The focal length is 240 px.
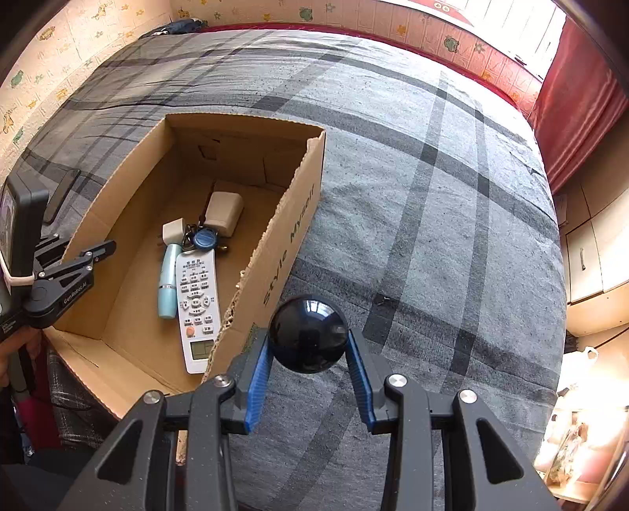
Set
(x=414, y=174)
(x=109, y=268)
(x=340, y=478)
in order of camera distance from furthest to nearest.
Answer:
(x=414, y=174) > (x=109, y=268) > (x=340, y=478)

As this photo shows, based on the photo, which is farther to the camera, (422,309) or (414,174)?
(414,174)

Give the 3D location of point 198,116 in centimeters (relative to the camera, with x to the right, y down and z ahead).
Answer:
(-13.0, -18.2, 21.7)

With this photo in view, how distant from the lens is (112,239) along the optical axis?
0.712 feet

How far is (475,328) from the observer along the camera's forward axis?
24.7cm

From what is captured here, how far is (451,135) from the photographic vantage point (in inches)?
14.73

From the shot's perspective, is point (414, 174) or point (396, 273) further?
point (414, 174)

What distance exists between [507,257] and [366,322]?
0.259 meters

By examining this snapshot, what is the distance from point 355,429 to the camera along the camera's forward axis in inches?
8.31

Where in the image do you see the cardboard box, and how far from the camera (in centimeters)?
(275,244), 17.6 centimeters

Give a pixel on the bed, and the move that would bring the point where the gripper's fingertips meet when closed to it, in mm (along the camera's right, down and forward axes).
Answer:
(433, 197), offset (182, -149, 186)

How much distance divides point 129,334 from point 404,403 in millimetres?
312

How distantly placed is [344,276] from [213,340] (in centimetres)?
15.6

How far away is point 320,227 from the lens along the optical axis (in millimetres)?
291

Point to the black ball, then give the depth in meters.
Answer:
(308, 334), 0.101 meters

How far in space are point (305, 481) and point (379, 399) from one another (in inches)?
8.56

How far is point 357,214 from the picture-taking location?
11.79 inches

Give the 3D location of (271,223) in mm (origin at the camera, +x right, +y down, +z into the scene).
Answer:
(-25, -33, 158)

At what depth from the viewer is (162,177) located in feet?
0.880

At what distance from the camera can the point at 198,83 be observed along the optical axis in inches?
17.13
